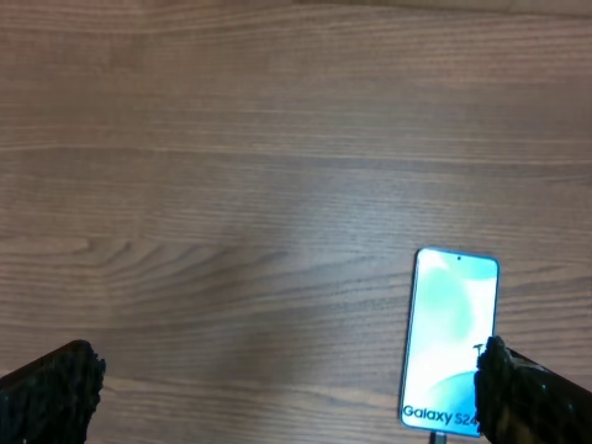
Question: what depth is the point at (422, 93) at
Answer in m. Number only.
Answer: 0.397

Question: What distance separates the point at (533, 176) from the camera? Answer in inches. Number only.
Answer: 15.2

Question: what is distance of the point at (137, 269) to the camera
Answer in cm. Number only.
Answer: 37.1

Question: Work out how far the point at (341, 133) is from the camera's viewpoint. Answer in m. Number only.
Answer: 0.391

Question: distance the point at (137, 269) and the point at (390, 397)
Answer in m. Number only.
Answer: 0.258

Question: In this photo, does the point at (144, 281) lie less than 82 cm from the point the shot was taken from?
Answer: yep

